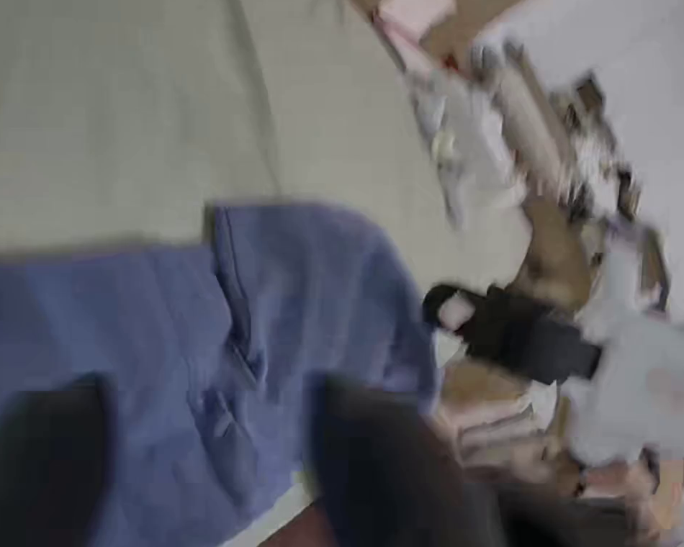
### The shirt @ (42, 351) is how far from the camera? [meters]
approx. 0.152 m

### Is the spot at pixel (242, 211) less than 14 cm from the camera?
no

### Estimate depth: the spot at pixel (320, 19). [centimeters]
approx. 56.9 cm

